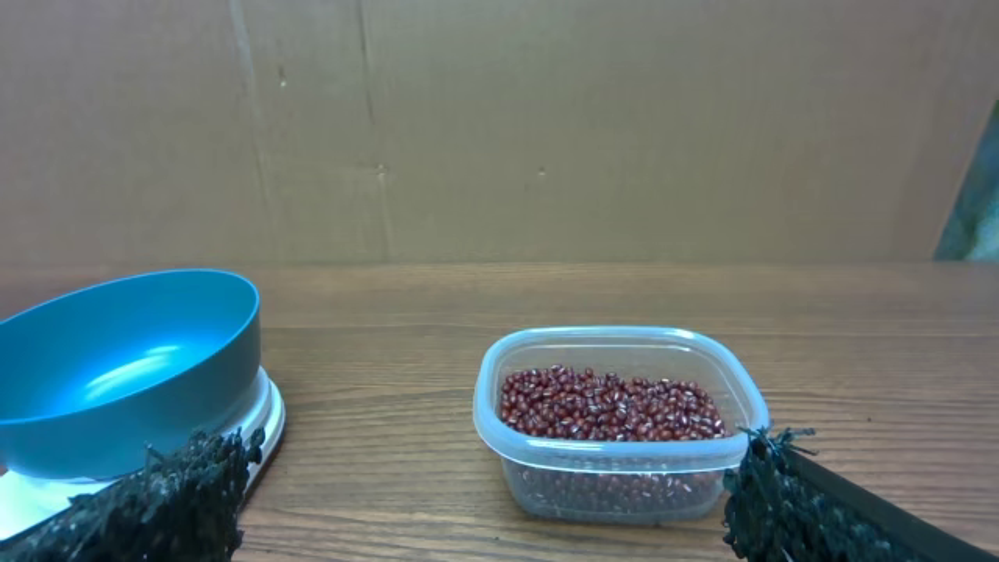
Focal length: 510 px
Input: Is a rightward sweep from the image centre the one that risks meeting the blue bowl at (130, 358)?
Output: No.
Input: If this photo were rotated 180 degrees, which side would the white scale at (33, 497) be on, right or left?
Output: Right.
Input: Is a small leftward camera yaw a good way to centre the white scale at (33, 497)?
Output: Yes.
